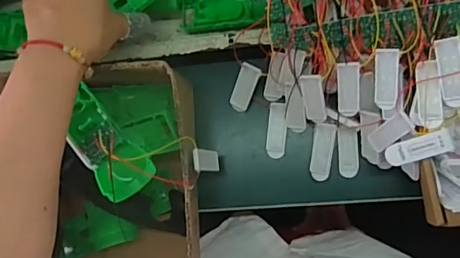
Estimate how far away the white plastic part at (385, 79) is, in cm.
44.0
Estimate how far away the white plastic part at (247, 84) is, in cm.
51.3
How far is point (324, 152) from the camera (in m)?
0.50
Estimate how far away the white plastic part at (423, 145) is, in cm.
43.1
